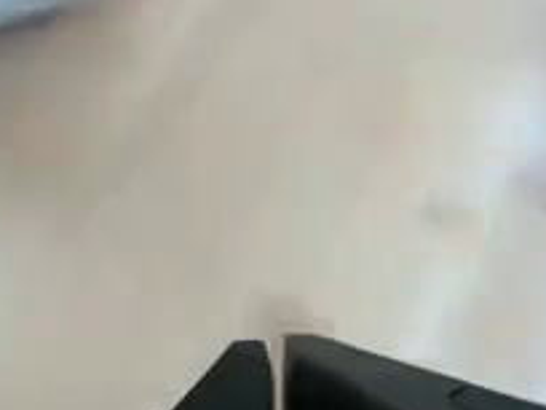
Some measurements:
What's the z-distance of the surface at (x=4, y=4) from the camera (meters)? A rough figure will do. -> 0.15 meters or so.
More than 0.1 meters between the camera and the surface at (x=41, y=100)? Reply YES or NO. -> YES
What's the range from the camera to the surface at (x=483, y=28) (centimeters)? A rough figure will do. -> 26 centimeters.
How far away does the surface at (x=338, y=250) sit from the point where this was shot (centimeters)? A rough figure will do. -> Looks like 20 centimeters.
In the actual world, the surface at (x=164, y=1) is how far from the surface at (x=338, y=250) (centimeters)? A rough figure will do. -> Roughly 7 centimeters.
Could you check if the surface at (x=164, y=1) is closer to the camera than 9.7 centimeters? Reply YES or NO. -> NO
